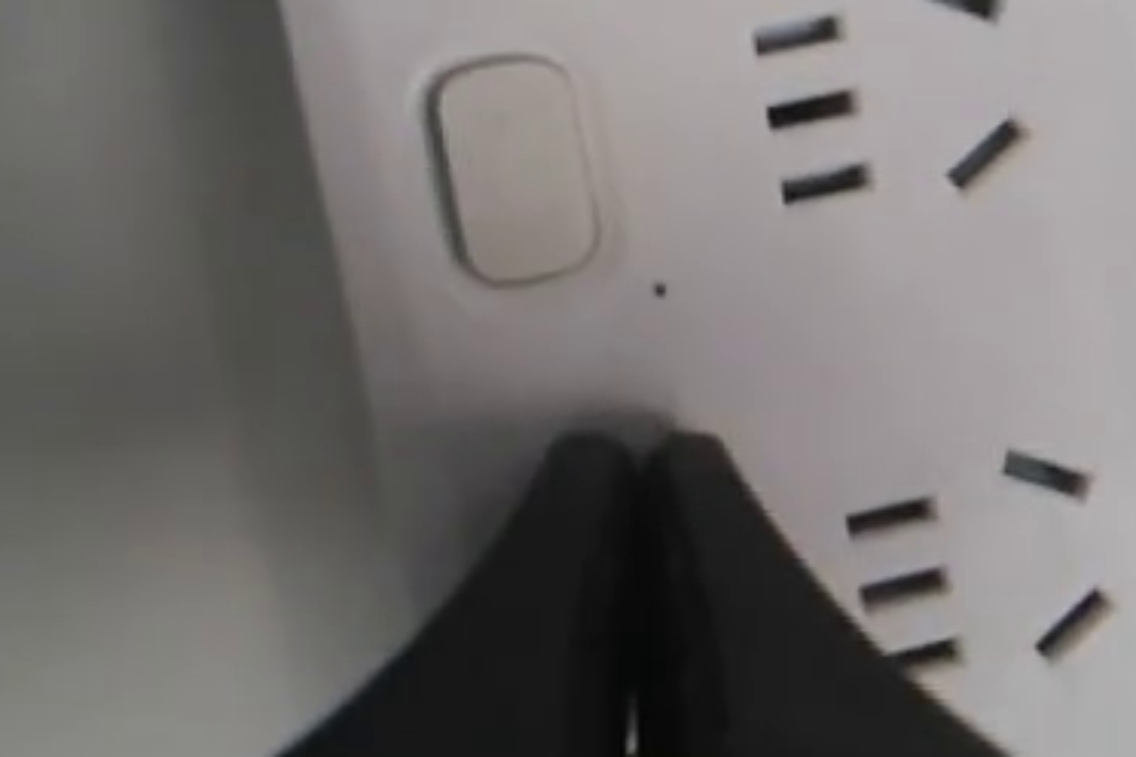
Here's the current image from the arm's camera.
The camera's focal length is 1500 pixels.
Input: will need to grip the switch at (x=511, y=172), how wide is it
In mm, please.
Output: 12 mm
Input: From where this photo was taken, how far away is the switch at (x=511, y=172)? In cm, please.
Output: 11.5 cm
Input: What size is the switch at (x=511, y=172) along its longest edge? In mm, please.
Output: 17 mm
